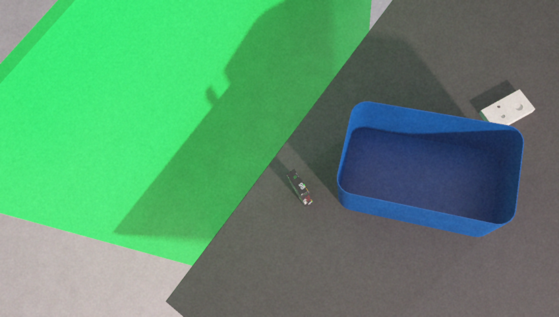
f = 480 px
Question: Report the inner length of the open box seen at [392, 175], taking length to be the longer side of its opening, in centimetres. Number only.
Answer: 25.8

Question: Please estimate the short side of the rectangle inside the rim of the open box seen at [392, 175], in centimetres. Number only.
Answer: 15.2

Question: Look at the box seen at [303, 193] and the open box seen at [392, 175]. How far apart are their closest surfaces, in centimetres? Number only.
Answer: 4.6

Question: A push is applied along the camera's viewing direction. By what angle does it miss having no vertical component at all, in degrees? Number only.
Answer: 71

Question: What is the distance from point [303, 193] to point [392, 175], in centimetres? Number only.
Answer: 18.3

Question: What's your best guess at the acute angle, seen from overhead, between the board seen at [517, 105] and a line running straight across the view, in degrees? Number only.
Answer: 28

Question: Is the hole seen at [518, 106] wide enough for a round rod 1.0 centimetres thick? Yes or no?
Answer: yes

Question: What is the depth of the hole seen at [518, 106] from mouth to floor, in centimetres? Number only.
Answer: 0.3

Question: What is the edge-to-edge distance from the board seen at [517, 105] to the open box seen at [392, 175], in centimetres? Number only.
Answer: 3.4

